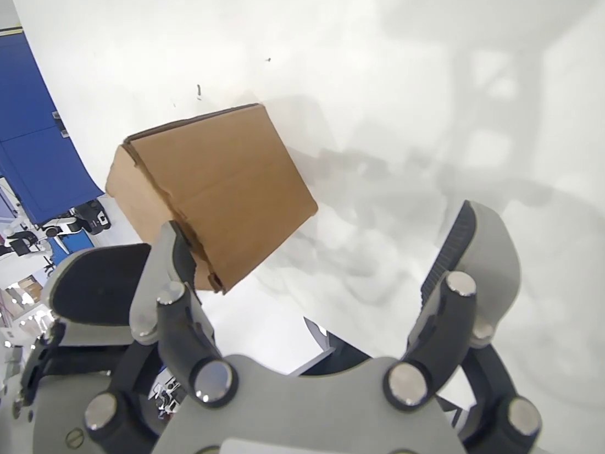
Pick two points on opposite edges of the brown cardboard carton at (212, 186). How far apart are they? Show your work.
True span ≈ 8.2 cm
Endpoints: (166, 124), (265, 258)
Apparent span = √((265 − 166)² + (258 − 124)²) = 167 px
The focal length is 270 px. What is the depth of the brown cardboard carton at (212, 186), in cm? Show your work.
Distance = focal length × true span / apparent span = 270 × 8.2 / 167 = 13.3 cm
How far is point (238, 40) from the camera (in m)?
0.147
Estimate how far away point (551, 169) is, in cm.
9.5
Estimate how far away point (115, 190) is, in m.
0.138
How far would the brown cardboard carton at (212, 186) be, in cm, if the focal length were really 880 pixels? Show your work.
Distance = focal length × true span / apparent span = 880 × 8.2 / 167 = 43.2 cm
